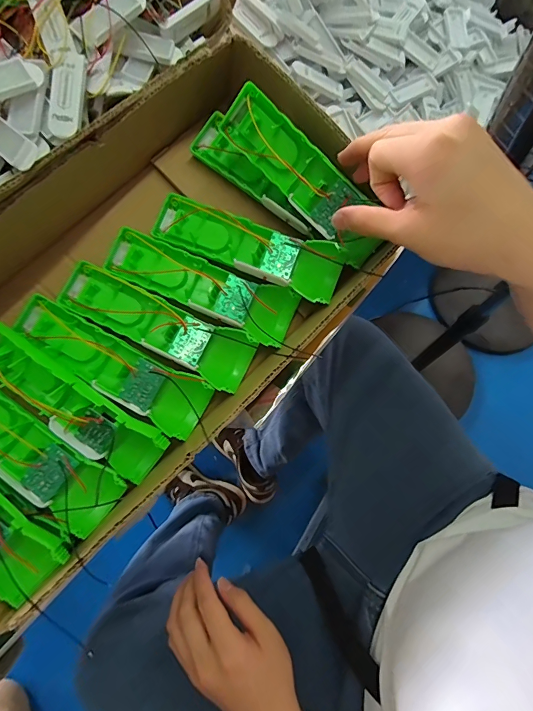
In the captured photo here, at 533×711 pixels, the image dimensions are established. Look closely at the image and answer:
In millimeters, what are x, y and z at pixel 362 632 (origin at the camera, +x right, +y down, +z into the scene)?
(96, 278, 391)

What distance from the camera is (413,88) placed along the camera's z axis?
1.352 ft

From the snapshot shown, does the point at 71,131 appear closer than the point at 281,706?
Yes

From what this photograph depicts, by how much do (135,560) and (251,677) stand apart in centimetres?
49.2

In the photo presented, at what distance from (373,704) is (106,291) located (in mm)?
439

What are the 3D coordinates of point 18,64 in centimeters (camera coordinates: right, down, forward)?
(-16.2, -19.0, 25.5)

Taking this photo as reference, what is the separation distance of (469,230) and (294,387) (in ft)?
1.749

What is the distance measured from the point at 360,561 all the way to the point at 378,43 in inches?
22.06

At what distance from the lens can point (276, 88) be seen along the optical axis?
1.025 ft

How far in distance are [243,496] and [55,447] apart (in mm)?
748

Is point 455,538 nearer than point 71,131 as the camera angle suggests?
No

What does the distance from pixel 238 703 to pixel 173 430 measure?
0.729 ft

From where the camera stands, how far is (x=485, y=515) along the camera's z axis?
39.9 cm

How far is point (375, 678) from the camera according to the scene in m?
0.360

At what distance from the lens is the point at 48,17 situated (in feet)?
0.880

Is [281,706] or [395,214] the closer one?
[395,214]

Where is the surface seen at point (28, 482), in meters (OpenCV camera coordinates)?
(-0.174, 0.093, 0.285)

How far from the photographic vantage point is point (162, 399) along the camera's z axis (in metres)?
0.319

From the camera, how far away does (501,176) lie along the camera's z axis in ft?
0.698

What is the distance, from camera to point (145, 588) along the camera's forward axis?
0.567m

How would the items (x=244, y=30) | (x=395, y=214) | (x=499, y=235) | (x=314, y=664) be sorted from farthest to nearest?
(x=314, y=664) → (x=244, y=30) → (x=395, y=214) → (x=499, y=235)

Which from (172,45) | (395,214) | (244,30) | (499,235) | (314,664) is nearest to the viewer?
(499,235)

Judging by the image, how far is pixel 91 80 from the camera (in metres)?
0.279
